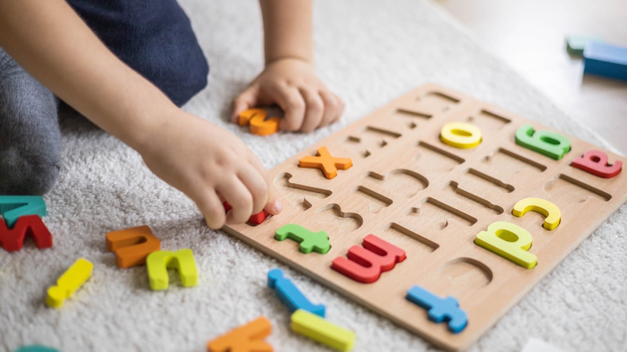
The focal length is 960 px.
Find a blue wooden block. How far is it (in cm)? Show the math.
Location: (439, 308)
Endpoints: (409, 289), (467, 324)
Size in the image = √((467 − 409)² + (324 − 289)²) = 68 px
True size ≈ 4.1 cm
Depth = focal length × true size / size in the image = 960 × 4.1 / 68 = 57.9 cm
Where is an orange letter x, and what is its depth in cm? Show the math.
Location: (325, 163)
Endpoints: (298, 160), (352, 165)
Size in the image = √((352 − 298)² + (165 − 160)²) = 54 px
True size ≈ 3.9 cm
Depth = focal length × true size / size in the image = 960 × 3.9 / 54 = 69.3 cm
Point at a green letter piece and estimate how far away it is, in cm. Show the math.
Location: (305, 238)
Endpoints: (276, 230), (330, 247)
Size in the image = √((330 − 276)² + (247 − 230)²) = 57 px
True size ≈ 3.7 cm
Depth = focal length × true size / size in the image = 960 × 3.7 / 57 = 62.3 cm
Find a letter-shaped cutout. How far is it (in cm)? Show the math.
Location: (368, 260)
Endpoints: (333, 269), (404, 250)
Size in the image = √((404 − 333)² + (269 − 250)²) = 73 px
True size ≈ 4.6 cm
Depth = focal length × true size / size in the image = 960 × 4.6 / 73 = 60.5 cm
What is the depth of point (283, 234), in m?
0.633
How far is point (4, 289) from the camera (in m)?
0.598
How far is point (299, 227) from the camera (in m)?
0.638
